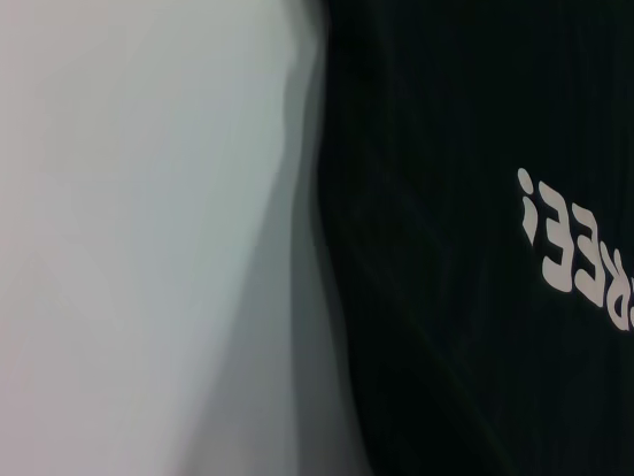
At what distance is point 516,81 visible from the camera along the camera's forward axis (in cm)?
35.3

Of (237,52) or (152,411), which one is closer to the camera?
(152,411)

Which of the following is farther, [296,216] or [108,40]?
[296,216]

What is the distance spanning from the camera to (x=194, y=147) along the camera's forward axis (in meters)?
0.185

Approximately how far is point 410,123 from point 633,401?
228mm

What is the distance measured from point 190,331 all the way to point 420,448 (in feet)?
0.274

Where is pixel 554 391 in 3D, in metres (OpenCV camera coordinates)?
(0.106, 0.068, 0.314)

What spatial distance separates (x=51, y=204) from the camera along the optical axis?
0.151 metres

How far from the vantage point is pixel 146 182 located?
171mm

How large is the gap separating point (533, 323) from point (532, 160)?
8.7 centimetres

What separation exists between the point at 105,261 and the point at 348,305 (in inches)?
3.23

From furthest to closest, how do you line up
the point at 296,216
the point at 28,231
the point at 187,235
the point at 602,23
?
the point at 602,23 > the point at 296,216 > the point at 187,235 > the point at 28,231

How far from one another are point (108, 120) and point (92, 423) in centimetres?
6.9

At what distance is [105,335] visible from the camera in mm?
155

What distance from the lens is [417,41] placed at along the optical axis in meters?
0.280

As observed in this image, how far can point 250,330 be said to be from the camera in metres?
0.188

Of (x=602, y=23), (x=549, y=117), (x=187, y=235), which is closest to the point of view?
(x=187, y=235)

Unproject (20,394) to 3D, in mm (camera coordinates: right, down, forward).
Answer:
(-58, 31, 139)

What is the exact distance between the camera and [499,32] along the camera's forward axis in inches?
13.77

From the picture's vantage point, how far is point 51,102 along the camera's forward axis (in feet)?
0.512

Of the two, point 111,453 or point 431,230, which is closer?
point 111,453

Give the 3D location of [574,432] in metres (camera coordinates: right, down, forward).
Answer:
(0.118, 0.089, 0.322)

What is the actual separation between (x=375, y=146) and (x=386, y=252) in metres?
0.037
